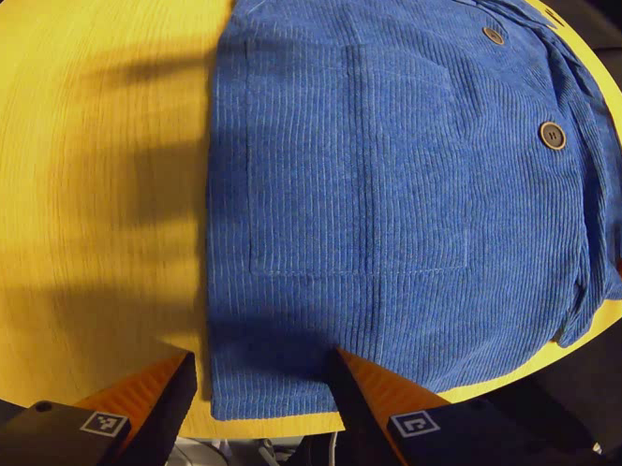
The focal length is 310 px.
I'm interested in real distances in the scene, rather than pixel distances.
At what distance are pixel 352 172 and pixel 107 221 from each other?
0.113 metres

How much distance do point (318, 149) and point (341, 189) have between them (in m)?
0.022

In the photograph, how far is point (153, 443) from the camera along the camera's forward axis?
65 millimetres

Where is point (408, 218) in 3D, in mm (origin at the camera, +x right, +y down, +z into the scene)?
(46, -8, 134)

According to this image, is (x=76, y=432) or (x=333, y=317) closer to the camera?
(x=76, y=432)

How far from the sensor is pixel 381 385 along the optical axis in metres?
0.098

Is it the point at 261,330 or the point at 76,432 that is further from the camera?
the point at 261,330

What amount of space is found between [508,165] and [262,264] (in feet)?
0.507

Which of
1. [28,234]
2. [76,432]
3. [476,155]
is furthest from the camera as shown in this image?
[476,155]

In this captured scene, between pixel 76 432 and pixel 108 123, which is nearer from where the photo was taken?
pixel 76 432

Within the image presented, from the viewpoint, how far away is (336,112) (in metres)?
0.127

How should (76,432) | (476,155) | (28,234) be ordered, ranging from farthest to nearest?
(476,155) > (28,234) > (76,432)

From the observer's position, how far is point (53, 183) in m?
0.106

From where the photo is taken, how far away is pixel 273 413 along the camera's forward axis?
12.4cm

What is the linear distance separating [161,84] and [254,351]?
0.496 ft

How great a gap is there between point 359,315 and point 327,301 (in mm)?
17

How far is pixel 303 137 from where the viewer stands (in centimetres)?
12.5

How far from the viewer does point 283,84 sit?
0.401 ft

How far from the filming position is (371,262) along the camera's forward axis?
0.428ft

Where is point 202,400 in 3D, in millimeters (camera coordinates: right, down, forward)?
(-52, 97, 123)

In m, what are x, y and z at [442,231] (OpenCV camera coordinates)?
(0.065, -0.002, 0.138)

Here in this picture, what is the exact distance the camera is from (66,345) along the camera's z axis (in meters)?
0.108

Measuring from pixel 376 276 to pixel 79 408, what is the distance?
0.432 feet
